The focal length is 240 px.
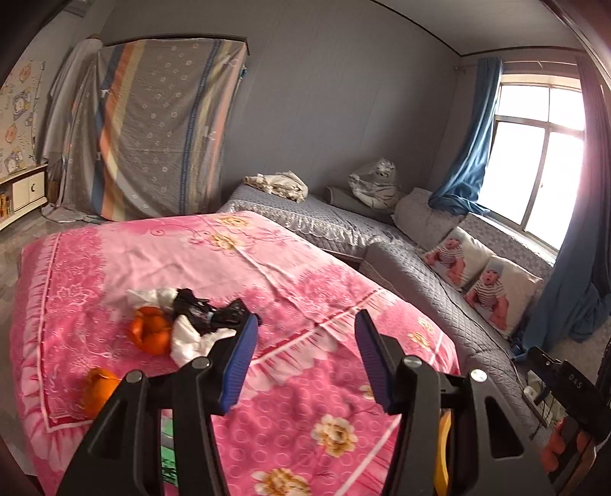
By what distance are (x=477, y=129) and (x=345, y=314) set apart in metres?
2.14

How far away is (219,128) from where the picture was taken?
148.4 cm

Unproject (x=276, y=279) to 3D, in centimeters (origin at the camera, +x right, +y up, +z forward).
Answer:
(-5.7, -4.0, 45.7)

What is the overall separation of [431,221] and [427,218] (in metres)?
0.07

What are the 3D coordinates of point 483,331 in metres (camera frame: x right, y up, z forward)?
(0.792, -0.323, 0.793)

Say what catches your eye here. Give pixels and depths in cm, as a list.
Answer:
- draped cloth (160, 126): 131.7 cm
- orange peel (151, 332): 21.7 cm
- pink floral cloth (306, 275): 50.8 cm
- black crumpled wrapper (206, 311): 27.8 cm

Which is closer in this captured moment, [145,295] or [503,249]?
[145,295]

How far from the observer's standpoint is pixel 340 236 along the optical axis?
4.814ft

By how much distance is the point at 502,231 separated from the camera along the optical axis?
1195 millimetres

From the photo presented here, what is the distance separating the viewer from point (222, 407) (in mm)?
60

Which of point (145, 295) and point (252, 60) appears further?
point (252, 60)

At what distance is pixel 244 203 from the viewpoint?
1326mm

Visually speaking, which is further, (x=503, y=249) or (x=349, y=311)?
(x=503, y=249)

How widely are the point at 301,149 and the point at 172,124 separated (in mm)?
1215

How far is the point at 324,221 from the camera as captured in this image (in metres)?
1.47

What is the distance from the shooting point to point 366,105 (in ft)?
6.42

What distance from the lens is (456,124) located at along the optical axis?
6.423ft

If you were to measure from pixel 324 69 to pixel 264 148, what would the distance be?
1.03m
